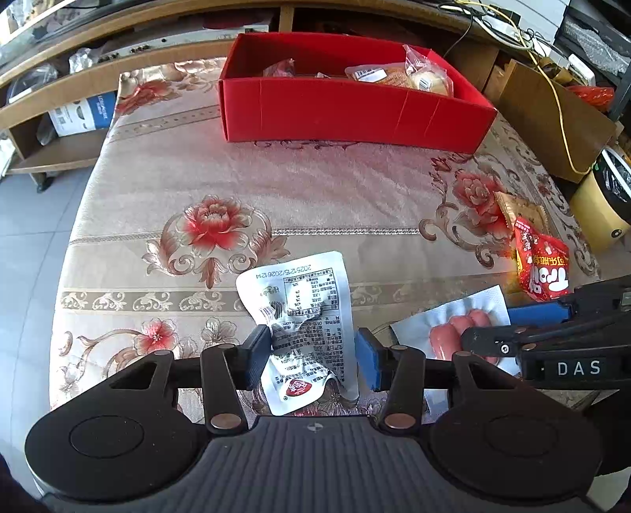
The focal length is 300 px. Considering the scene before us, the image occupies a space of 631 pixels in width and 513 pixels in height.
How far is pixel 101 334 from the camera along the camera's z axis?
0.509ft

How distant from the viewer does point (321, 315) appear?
0.151 m

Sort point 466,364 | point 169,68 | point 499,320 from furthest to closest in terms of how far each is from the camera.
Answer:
point 169,68
point 499,320
point 466,364

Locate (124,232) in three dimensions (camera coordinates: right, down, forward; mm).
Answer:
(-150, -26, 196)

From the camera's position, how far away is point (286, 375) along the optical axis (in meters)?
0.144

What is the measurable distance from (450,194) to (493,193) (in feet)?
0.208

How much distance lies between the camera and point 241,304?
181mm

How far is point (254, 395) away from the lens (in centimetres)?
14.9

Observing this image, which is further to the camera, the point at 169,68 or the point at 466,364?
the point at 169,68

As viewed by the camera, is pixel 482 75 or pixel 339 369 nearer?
pixel 339 369

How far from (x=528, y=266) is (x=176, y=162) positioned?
1.072ft

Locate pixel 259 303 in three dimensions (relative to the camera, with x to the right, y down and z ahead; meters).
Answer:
(-0.030, 0.020, 0.155)

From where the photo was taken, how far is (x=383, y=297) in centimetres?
19.6

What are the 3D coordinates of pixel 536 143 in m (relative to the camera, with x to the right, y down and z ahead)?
(0.497, -0.273, 0.480)

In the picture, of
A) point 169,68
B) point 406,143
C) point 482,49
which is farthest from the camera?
point 482,49

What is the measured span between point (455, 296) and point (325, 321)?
0.113 m

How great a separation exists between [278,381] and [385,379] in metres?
0.063

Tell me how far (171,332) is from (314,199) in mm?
146

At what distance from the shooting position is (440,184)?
263 millimetres

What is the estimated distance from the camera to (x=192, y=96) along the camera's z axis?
308mm

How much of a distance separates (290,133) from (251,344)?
21.6 cm

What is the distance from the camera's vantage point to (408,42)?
42.4 cm

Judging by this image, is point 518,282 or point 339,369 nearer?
point 339,369
